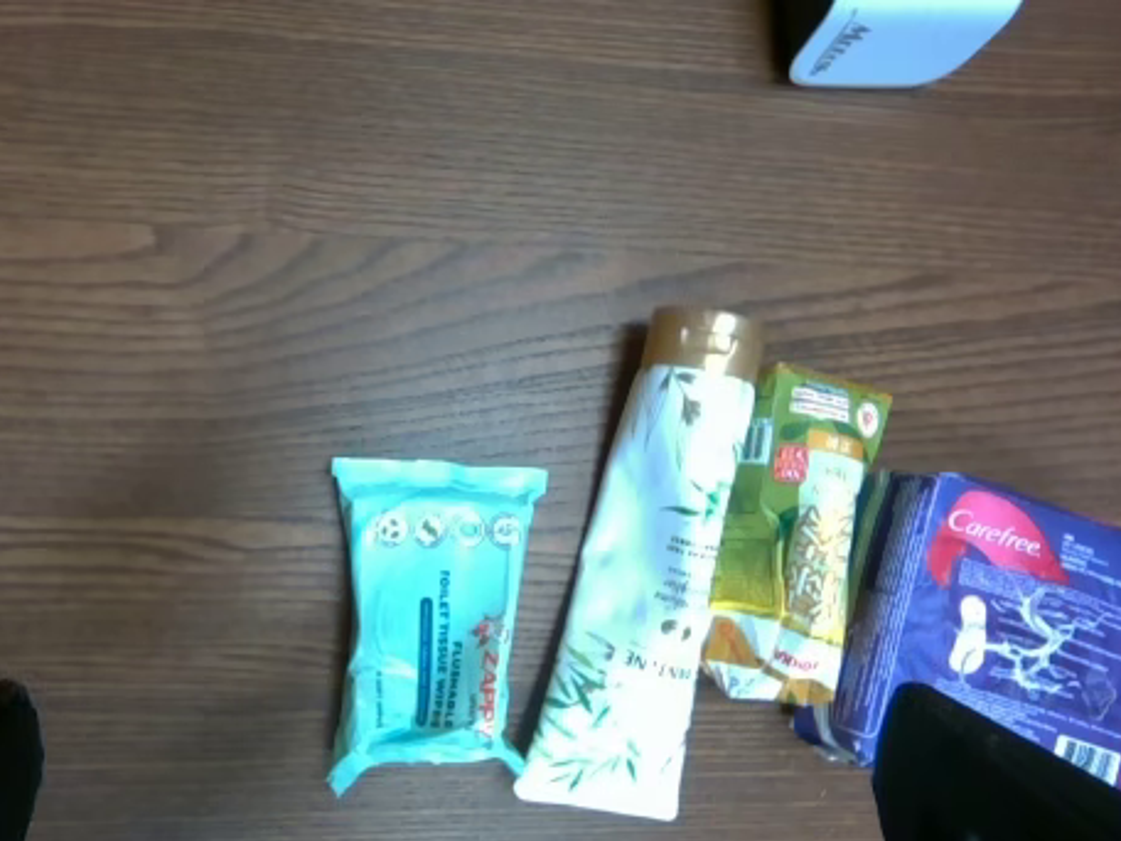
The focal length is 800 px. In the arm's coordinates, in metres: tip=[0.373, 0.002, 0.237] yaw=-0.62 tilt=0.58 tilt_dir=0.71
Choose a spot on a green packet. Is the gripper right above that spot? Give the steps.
Green packet: pixel (436, 517)
Spot straight below the gripper: (351, 588)
Gap right in the picture ≈ 0.033 m
Gap up in the picture ≈ 0.027 m
Picture right, in the arm's axes = (cos(yaw), sin(yaw)) = (cos(-0.62), sin(-0.62)) = (0.814, -0.581)
Picture up, in the arm's axes = (-sin(yaw), cos(yaw)) = (0.581, 0.814)
Move = gap right · picture right + gap up · picture up = 0.033 · (0.814, -0.581) + 0.027 · (0.581, 0.814) = (0.043, 0.003) m
Target = tip + move = (0.373, 0.002) + (0.043, 0.003) = (0.416, 0.005) m
Length of the move = √(0.043² + 0.003²) = 0.043 m
Lined up (within 0.02 m)? 0.043 ≥ 0.02, so no
